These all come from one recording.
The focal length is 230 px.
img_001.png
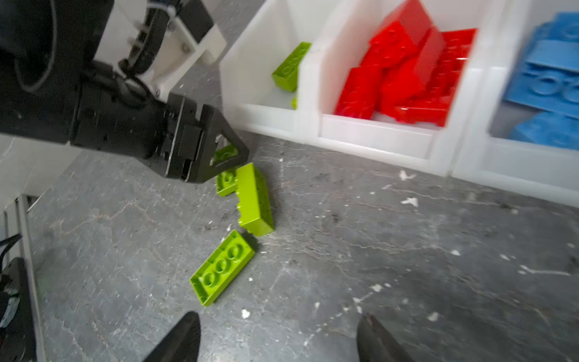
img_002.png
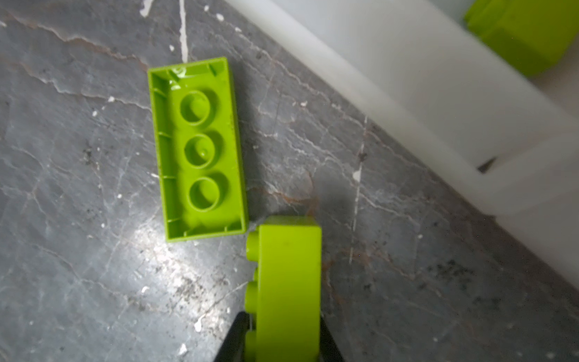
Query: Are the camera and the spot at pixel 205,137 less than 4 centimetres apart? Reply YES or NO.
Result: NO.
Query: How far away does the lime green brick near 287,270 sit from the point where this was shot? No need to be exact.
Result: 7 centimetres.
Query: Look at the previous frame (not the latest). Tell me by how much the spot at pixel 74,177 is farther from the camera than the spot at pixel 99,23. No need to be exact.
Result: 32 centimetres.
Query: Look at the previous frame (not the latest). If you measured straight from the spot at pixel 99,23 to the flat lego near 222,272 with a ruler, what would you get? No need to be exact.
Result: 19 centimetres.
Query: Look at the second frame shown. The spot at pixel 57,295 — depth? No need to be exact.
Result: 10 centimetres.
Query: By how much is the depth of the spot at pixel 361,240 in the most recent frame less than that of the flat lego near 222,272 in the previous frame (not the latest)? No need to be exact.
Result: 11 centimetres.
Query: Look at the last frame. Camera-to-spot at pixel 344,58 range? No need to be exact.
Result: 7 centimetres.
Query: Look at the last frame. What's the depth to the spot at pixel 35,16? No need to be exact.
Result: 11 centimetres.
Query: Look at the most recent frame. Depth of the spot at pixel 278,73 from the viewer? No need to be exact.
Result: 10 centimetres.
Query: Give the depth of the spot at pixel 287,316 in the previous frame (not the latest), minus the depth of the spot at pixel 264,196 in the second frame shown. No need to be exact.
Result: 9 centimetres.
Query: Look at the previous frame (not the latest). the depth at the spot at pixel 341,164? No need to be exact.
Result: 24 centimetres.
